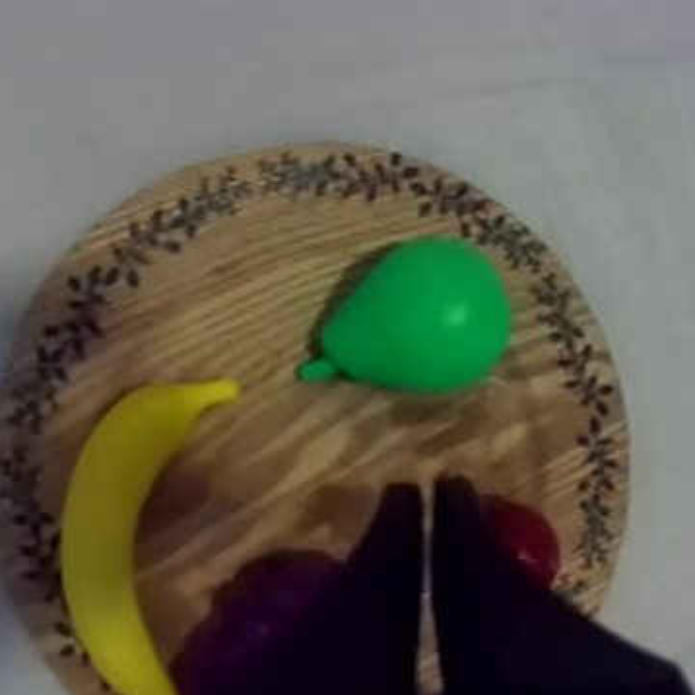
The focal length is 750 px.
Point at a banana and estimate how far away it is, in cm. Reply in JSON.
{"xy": [138, 433], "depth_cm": 30.3}
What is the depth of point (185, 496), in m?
0.340
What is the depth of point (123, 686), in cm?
29.1
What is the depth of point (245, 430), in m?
0.352
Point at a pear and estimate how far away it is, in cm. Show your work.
Location: (420, 329)
Edges: (340, 305), (510, 323)
Size in pixels = √((510 − 340)² + (323 − 305)²) = 171 px
True size ≈ 7.8 cm
Depth = focal length × true size / size in pixels = 750 × 7.8 / 171 = 34.2 cm
